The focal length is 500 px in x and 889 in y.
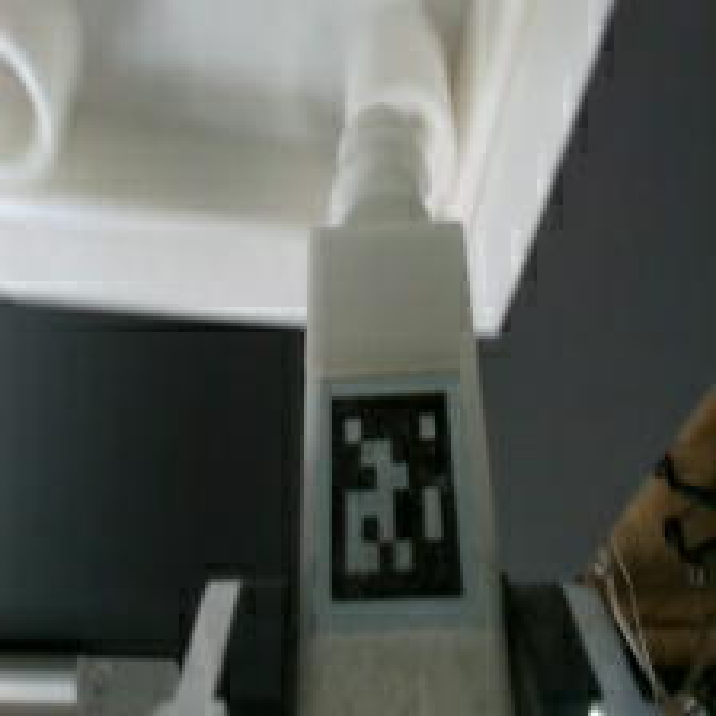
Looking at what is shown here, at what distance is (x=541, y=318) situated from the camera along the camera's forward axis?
23.0 centimetres

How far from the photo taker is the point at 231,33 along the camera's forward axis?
0.510 feet

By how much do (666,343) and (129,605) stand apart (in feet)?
1.104

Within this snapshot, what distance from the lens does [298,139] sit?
173 mm

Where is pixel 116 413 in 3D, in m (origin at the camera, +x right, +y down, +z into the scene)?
(-0.120, 0.017, 0.246)

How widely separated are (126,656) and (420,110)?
0.358 metres

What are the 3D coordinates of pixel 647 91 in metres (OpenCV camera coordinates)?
(0.099, -0.051, 0.176)

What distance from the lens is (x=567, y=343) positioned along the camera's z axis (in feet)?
0.783

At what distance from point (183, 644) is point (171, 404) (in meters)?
0.178

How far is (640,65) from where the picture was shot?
0.563ft

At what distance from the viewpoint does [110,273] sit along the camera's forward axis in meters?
0.164

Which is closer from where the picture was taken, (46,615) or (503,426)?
(503,426)

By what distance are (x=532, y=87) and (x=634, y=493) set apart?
22.5 centimetres

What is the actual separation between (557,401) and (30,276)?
231 mm

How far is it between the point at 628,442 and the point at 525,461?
0.056 m

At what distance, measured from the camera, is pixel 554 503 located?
30.9 cm

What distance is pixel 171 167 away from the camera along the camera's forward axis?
16.1 cm

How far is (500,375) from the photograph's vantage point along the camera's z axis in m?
0.248

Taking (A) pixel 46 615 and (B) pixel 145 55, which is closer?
(B) pixel 145 55

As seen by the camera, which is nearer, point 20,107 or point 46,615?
point 20,107

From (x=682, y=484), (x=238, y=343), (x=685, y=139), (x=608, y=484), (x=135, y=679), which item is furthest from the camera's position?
(x=682, y=484)

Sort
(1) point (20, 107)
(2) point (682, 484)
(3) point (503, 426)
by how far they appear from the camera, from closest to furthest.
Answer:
(1) point (20, 107) → (3) point (503, 426) → (2) point (682, 484)

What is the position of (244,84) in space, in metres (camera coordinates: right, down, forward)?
(-0.038, -0.049, 0.163)
